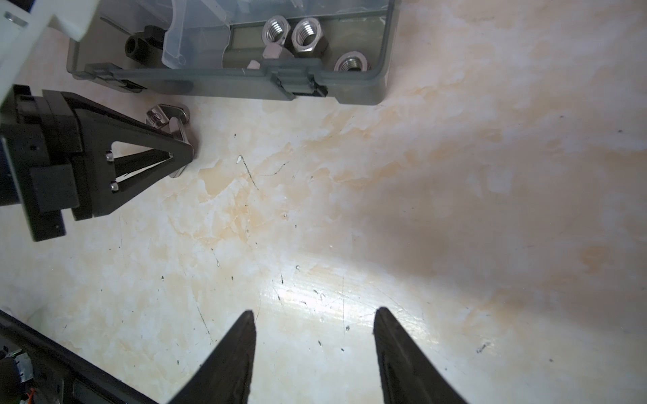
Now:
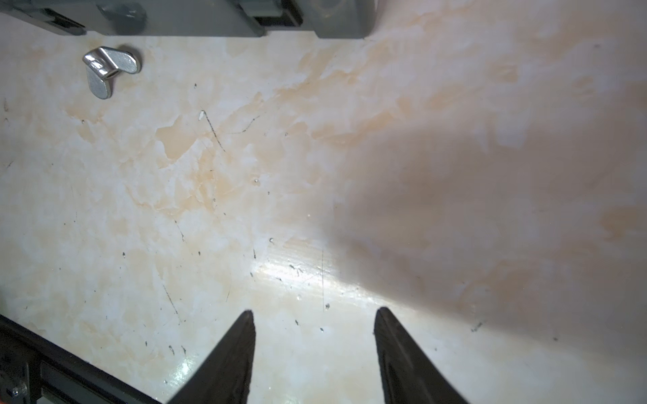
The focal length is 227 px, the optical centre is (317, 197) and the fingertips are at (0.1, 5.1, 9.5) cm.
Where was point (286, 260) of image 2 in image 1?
[310, 286]
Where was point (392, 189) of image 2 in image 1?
[403, 225]
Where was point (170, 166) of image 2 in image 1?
[209, 201]
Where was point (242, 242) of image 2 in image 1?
[271, 269]
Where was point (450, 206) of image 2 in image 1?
[453, 241]
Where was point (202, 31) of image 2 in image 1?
[243, 95]
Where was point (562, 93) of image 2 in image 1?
[538, 151]
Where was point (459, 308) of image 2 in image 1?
[465, 331]
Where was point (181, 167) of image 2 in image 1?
[219, 202]
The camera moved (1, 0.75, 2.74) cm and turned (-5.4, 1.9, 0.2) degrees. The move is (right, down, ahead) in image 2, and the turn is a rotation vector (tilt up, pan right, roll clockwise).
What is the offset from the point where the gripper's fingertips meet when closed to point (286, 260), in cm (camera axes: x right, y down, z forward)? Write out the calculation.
Match in image 1: (310, 286)
Lens distortion: small
With the camera's turn undone = (310, 286) rotated by (5.4, -1.9, -0.2) degrees = (303, 262)
Shift in x = 303 - 286 = 17 px
Pixels from centre = 303 - 317 = -14 px
Depth = (focal length × move right - pixels from centre × move ahead) / shift = (227 × 1 - (-14) × 2.74) / 17 = (227 - (-38.36)) / 17 = 265.36 / 17 = 15.6 cm
Right of the camera ≈ -2.1 cm
Down from the camera ≈ 4.1 cm
From the fingertips = (right, down, depth) - fingertips = (-2.1, 4.1, 15.6) - (0.1, 5.1, 9.5) = (-2.2, -1.0, 6.1) cm
Between the fingers? no
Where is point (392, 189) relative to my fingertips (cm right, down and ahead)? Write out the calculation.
Match in image 1: (403, 225)
Lens distortion: small, but non-square pixels can throw off triangulation
Depth by eye ≈ 13.0 cm
Right of the camera = (x - centre x) × depth / focal length = (392 - 317) × 13.0 / 227 = 4.3 cm
Down from the camera = (y - centre y) × depth / focal length = (189 - 197) × 13.0 / 227 = -0.5 cm
From the fingertips = (right, down, depth) - fingertips = (4.3, -0.5, 13.0) - (0.1, 5.1, 9.5) = (4.2, -5.6, 3.5) cm
Between the fingers? no
